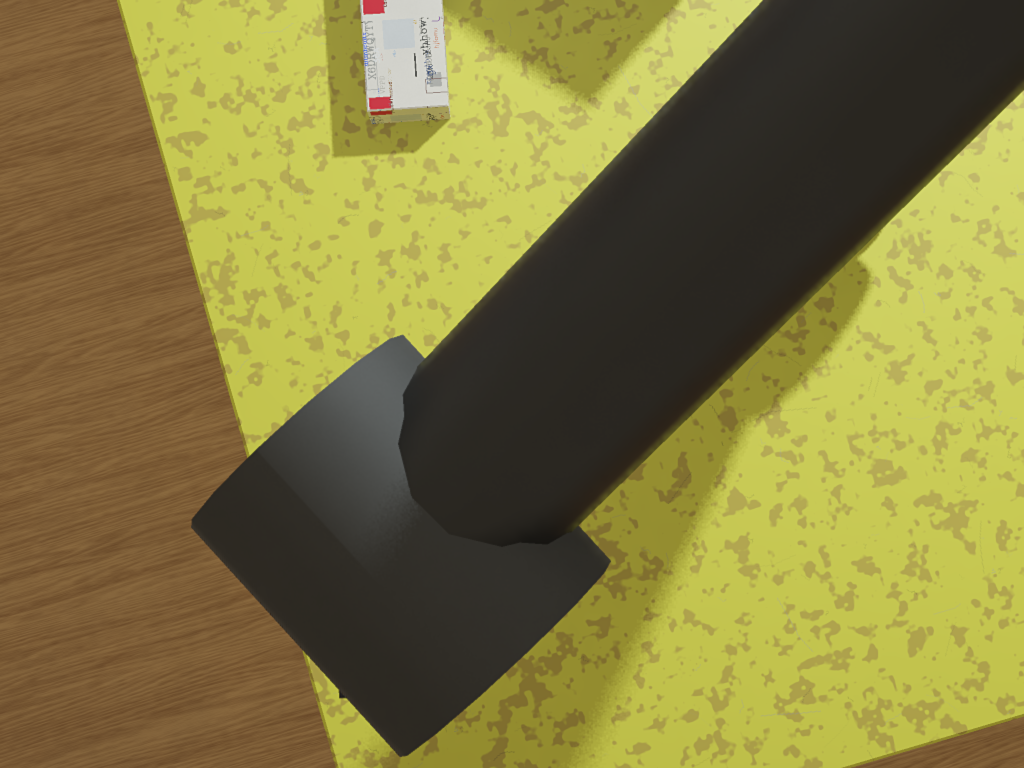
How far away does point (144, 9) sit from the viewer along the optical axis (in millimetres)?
1151

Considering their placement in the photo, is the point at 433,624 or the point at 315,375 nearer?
the point at 433,624

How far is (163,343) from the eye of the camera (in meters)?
2.045

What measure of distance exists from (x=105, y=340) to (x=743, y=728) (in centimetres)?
111.1

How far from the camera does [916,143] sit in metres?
0.472

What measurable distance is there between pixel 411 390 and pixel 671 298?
0.273 ft

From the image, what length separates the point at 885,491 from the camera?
1.137 m

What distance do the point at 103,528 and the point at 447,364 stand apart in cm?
158.1

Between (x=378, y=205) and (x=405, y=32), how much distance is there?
10.6 cm

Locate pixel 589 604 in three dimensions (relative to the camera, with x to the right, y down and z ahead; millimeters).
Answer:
(46, 132, 1133)

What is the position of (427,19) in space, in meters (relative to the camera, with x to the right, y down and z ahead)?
(-0.050, -0.214, 1.110)

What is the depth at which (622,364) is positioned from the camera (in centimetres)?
49.5

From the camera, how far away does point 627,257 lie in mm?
489

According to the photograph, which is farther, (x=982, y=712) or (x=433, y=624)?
(x=982, y=712)

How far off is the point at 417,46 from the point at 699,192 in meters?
0.655

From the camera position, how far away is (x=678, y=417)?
0.514 m

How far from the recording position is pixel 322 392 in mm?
519

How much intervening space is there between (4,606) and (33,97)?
551 millimetres

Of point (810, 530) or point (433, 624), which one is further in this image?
point (810, 530)

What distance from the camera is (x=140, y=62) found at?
1.150 metres

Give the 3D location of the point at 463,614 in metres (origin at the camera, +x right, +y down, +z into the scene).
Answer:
(-0.013, 0.063, 0.514)
